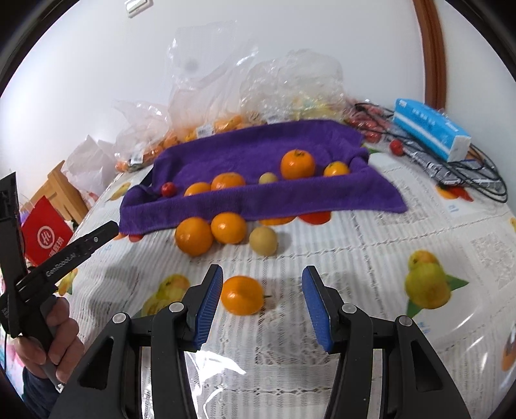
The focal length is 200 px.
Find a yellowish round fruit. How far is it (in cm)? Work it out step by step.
Location: (263, 240)
Endpoints: (248, 238), (278, 243)
Size in pixels = √((278 − 248)² + (243 − 238)²) = 30 px
Real size ≈ 2.7 cm
Distance from the camera = focal length × real size ÷ size in pixels = 200 × 2.7 ÷ 30 = 18.0 cm
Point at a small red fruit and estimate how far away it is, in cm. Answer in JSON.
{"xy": [168, 189], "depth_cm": 27.8}
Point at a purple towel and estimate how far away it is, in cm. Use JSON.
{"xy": [258, 145], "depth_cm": 35.5}
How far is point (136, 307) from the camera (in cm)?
16.0
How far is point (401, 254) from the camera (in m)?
0.15
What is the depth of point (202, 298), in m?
0.08
